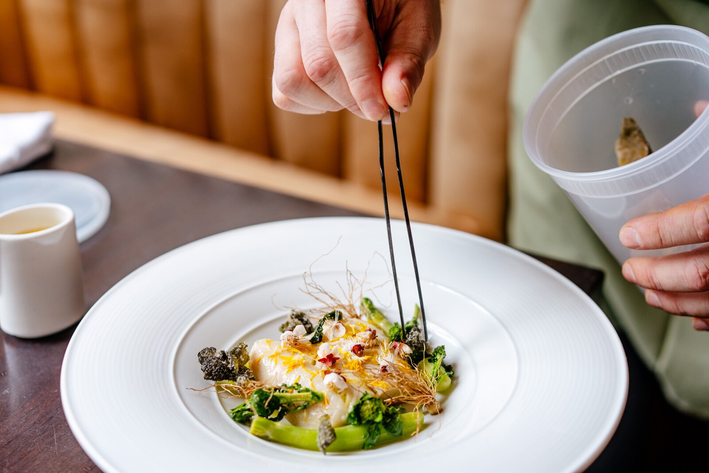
I'd like the distance from the camera to the broccolini floret at <276, 403>. (Unit: millimeters) 451
How long is the broccolini floret at <276, 403>? (Unit: millimeters) 47
Length of the green vegetable at <342, 433>? (Unit: millimeters) 83
Let me know the depth of the green vegetable at <342, 433>. (Unit: millimeters) 440
